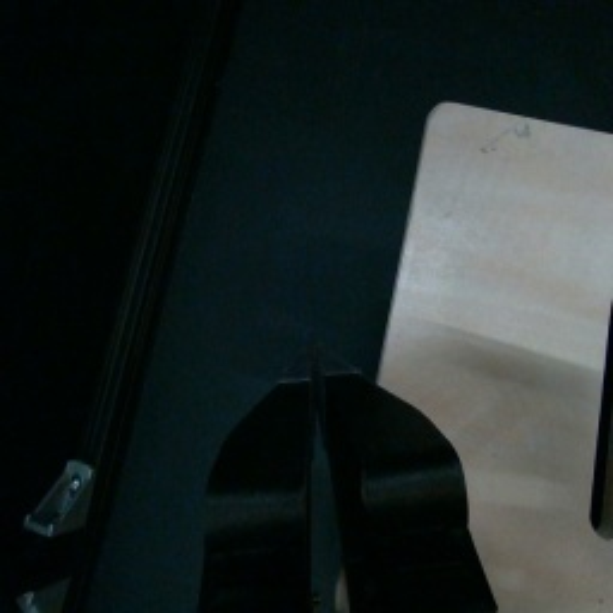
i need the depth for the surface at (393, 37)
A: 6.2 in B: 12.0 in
B
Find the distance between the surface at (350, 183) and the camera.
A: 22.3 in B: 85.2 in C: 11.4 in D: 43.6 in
C
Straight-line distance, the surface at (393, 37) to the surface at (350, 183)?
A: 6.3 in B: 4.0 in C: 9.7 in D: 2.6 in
B
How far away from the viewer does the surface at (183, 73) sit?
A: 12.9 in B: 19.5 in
A
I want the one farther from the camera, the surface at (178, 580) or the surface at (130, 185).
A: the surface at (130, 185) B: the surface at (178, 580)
A
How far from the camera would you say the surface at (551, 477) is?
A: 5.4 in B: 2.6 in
A
